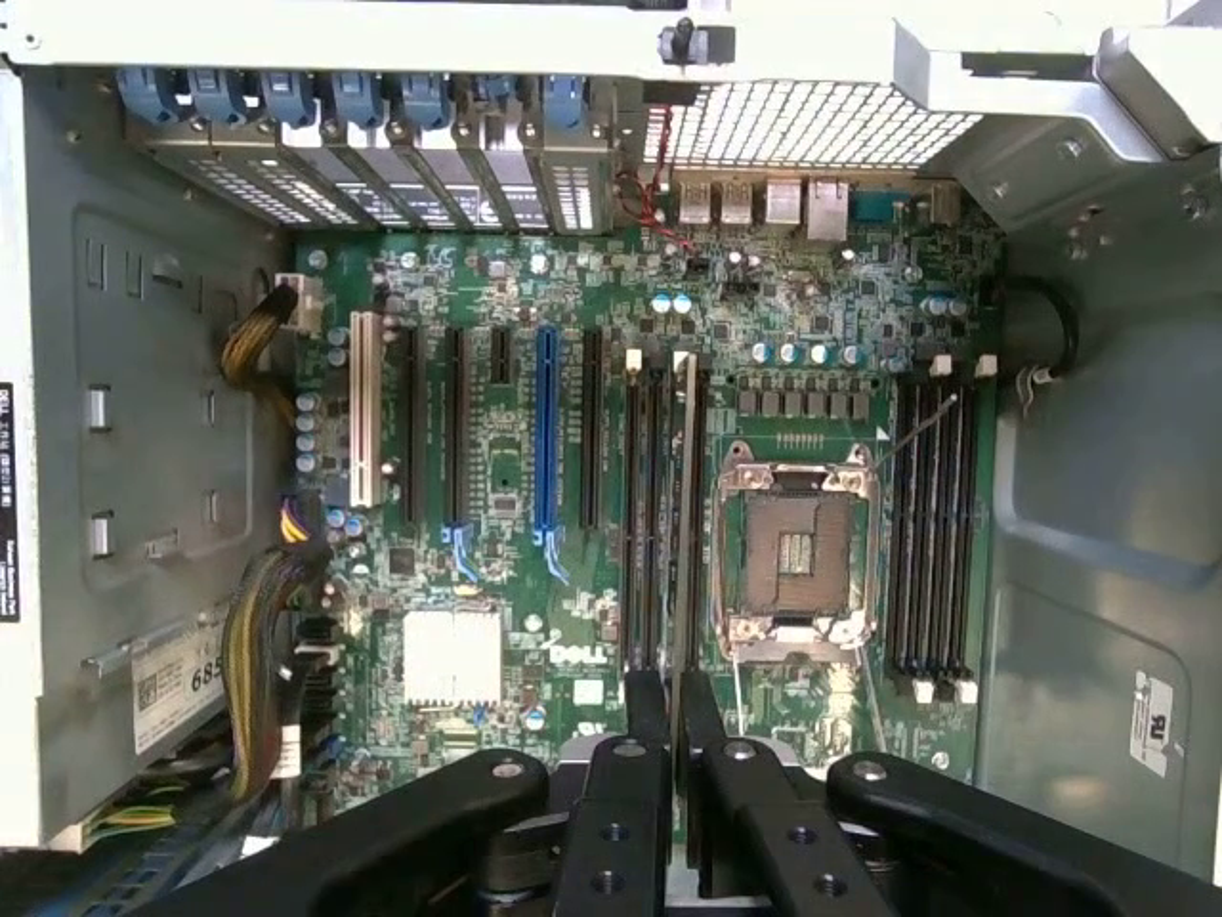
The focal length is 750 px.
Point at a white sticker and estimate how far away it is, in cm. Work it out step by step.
Location: (1152, 698)
Endpoints: (1147, 767), (1154, 678)
Size in the image = sqrt((1154 - 1147)^2 + (767 - 678)^2) = 89 px
Physical size ≈ 3.0 cm
Depth = focal length * physical size / size in the image = 750 * 3.0 / 89 = 25.3 cm
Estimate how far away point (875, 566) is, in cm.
34.9
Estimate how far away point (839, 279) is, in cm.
34.0
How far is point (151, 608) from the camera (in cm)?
25.0
